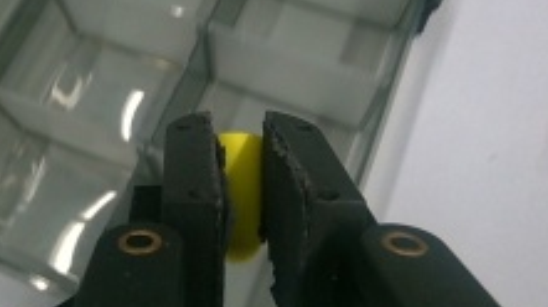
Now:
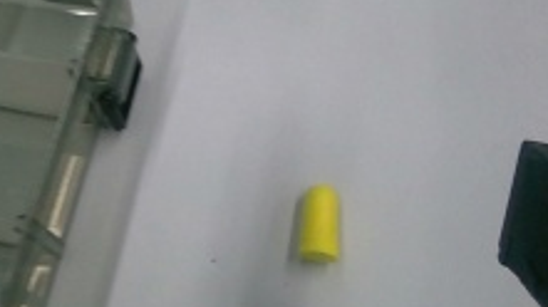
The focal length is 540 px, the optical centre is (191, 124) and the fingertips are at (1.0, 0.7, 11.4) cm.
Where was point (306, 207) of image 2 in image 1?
out of view
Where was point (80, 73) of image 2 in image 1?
out of view
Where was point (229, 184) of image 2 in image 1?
[509, 95]
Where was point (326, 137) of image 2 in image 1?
out of view
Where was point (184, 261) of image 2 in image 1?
[466, 152]
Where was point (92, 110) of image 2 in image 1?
[421, 5]
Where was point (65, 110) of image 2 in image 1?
out of view
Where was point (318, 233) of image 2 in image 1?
out of view
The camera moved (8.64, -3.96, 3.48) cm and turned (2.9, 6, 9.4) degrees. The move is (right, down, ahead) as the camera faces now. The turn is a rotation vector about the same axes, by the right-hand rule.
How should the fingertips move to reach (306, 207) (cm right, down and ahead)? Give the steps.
Same point in image 1: out of view, so can't triangulate
Estimated depth ≈ 17.7 cm
Right of the camera = (x - centre x) * depth / focal length = (306 - 191) * 17.7 / 540 = 3.8 cm
Down from the camera = (y - centre y) * depth / focal length = (207 - 124) * 17.7 / 540 = 2.7 cm
Offset = (right, down, depth) - fingertips = (3.8, 2.7, 17.7) - (1.0, 0.7, 11.4) = (2.8, 2.0, 6.3) cm
Between the fingers? no
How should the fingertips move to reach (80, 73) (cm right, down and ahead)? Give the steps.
Same point in image 1: out of view, so can't triangulate
Estimated depth ≈ 16.3 cm
Right of the camera = (x - centre x) * depth / focal length = (80 - 191) * 16.3 / 540 = -3.4 cm
Down from the camera = (y - centre y) * depth / focal length = (73 - 124) * 16.3 / 540 = -1.5 cm
Offset = (right, down, depth) - fingertips = (-3.4, -1.5, 16.3) - (1.0, 0.7, 11.4) = (-4.4, -2.2, 4.9) cm
Between the fingers? no
